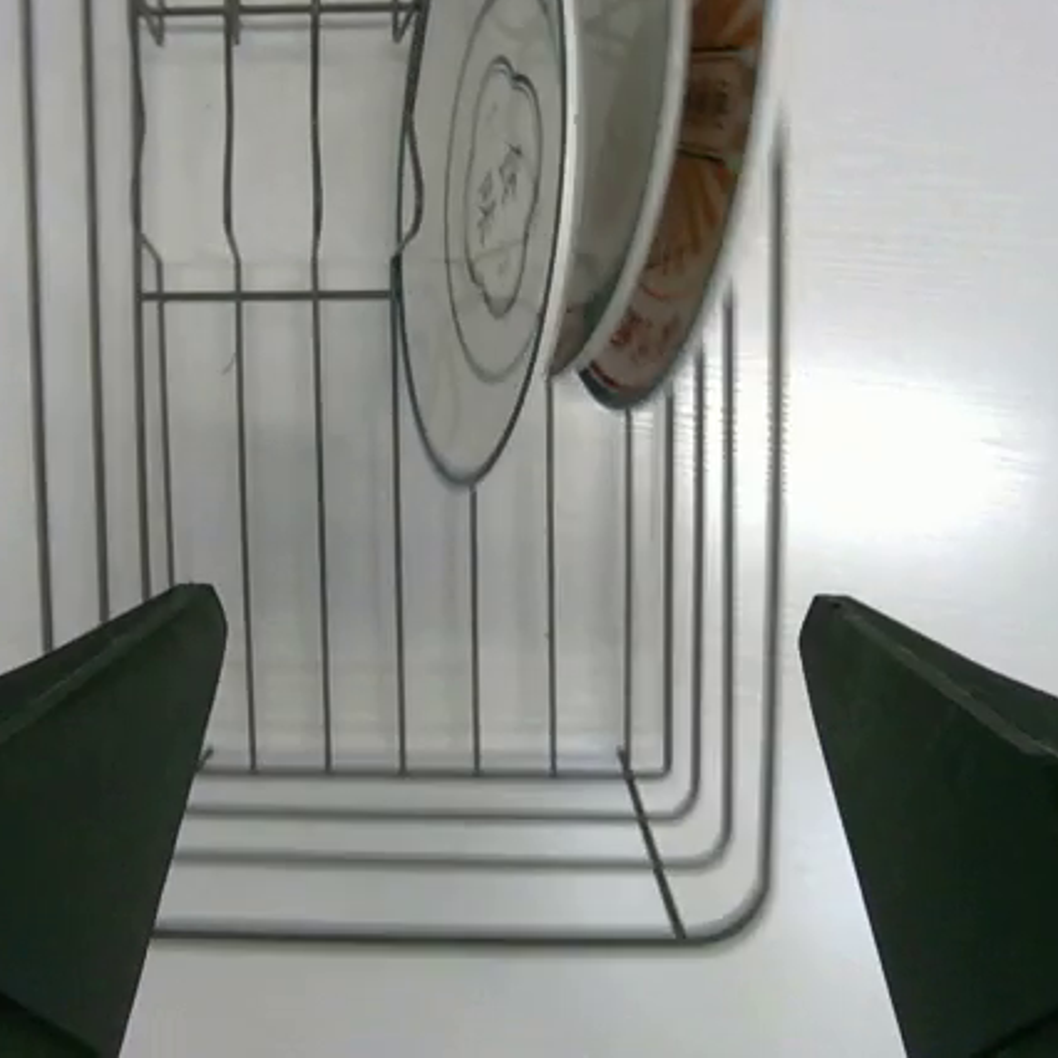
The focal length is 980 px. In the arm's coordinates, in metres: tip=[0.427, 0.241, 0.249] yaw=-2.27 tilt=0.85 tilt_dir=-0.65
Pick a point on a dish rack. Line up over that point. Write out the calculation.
Dish rack: pixel (495, 711)
Where the gripper would land: (547, 522)
Gap right in the picture ≈ -0.021 m
Gap up in the picture ≈ -0.079 m
Picture right, in the arm's axes = (cos(yaw), sin(yaw)) = (cos(-2.27), sin(-2.27)) = (-0.644, -0.765)
Picture up, in the arm's axes = (-sin(yaw), cos(yaw)) = (0.765, -0.644)
Move = gap right × picture right + gap up × picture up = -0.021 × (-0.644, -0.765) + (-0.079) × (0.765, -0.644) = (-0.047, 0.067) m
Target = tip + move = (0.427, 0.241) + (-0.047, 0.067) = (0.380, 0.308) m
Length of the move = √((-0.047)² + 0.067²) = 0.082 m
Lined up before moving (within 0.02 m)? 0.082 ≥ 0.02, so no
